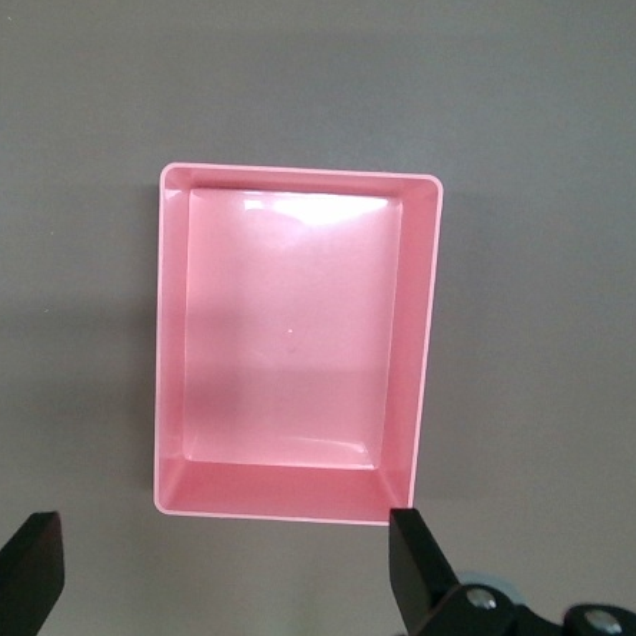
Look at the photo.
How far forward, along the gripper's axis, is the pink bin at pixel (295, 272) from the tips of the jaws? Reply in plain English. Along the gripper's pointing direction, the pink bin at pixel (295, 272) lies ahead of the fingertips by 42.5 cm.
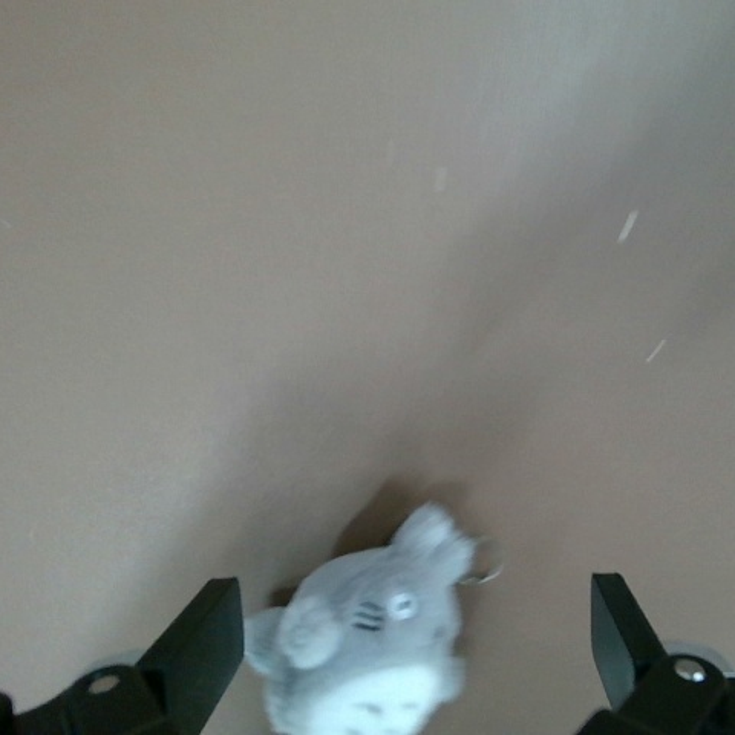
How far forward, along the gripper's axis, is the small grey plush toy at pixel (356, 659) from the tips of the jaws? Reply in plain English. Along the gripper's pointing direction, the small grey plush toy at pixel (356, 659) lies ahead of the fingertips by 6.5 cm.
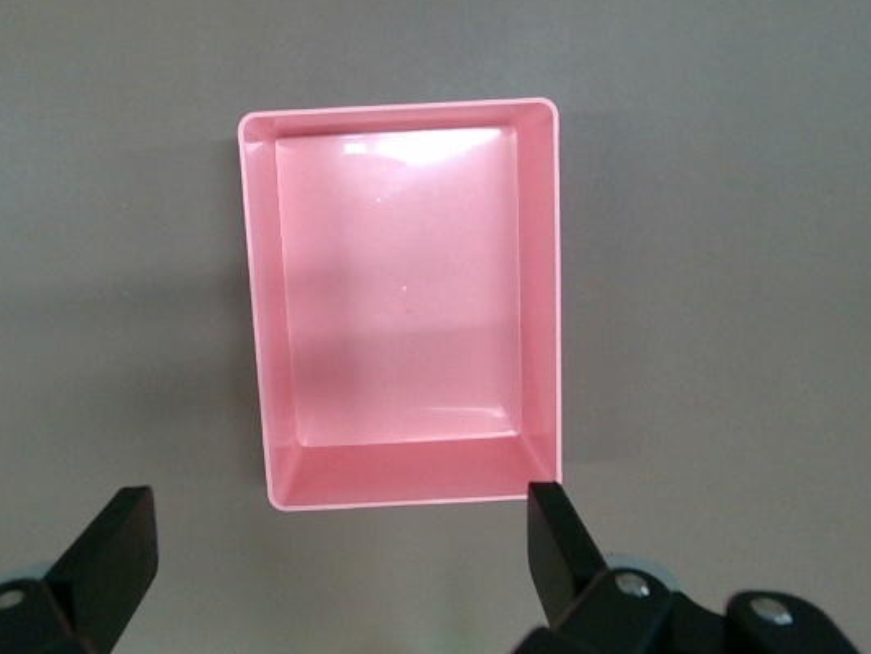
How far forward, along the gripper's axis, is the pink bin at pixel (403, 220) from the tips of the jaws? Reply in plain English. Along the gripper's pointing direction, the pink bin at pixel (403, 220) lies ahead of the fingertips by 42.6 cm.
